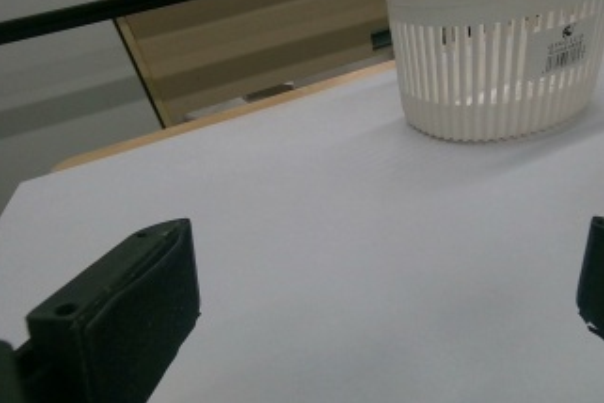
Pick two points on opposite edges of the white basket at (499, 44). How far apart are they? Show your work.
True size ~ 13.6 cm
Edge pixels: (397, 62), (599, 62)
Size in the image = 599 - 397 = 202 px
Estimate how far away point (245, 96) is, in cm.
146.4
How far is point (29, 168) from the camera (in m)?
1.27
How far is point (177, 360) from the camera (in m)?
0.18
